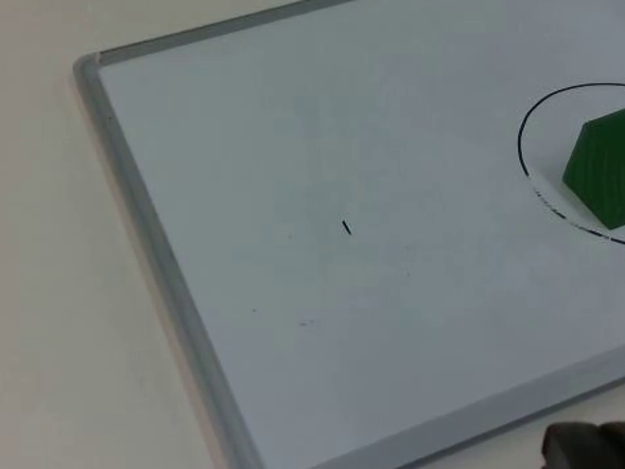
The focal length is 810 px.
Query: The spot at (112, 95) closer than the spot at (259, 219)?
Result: No
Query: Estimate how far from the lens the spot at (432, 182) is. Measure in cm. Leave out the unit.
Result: 53.3
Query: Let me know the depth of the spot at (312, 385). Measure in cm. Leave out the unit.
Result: 43.2
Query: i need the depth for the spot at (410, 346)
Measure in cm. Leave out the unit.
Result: 44.9
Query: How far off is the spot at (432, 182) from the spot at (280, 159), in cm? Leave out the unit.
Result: 10.2
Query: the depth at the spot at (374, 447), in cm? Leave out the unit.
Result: 40.8
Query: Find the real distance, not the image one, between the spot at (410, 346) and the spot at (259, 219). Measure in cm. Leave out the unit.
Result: 12.8
